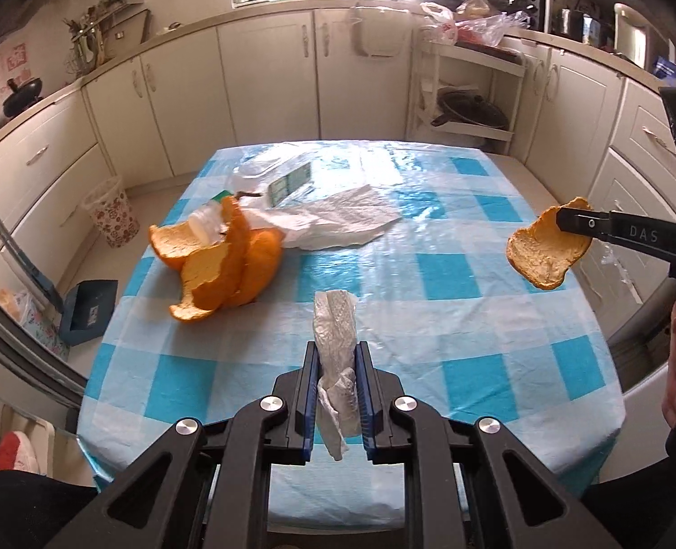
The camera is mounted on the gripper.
Input: Is there a small floral wastebasket in this image?
Output: Yep
Input: What depth does the camera see the big curled orange peel located at 227,267 at? [centimetres]
Output: 17.7
Input: The spot at 301,208 closer than the spot at 274,341?
Output: Nope
Input: Point to the checked blue-and-white tablecloth, then give the depth in centimetres.
Output: 448,276, 24.2 cm
Input: Which is nearer in depth, the spot at 457,230 or the spot at 164,250?
Output: spot at 164,250
Input: How far does the flattened white paper napkin lie from the point of view of this shot? [centimetres]
Output: 29.7
